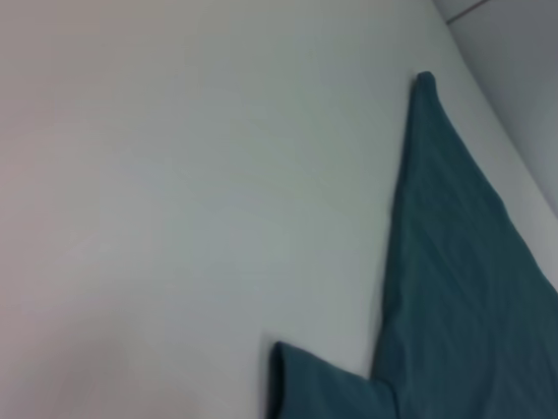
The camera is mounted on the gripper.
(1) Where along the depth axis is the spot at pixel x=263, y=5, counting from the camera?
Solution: Approx. 39.2 cm.
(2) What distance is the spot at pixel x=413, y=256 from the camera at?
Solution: Approx. 41.2 cm.
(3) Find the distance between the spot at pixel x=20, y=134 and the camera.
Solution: Approx. 19.4 cm.
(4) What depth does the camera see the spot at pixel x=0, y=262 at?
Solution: Approx. 17.0 cm.
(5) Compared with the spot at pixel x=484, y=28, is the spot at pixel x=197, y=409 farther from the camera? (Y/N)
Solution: N.
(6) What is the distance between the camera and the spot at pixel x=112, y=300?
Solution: Approx. 19.5 cm.
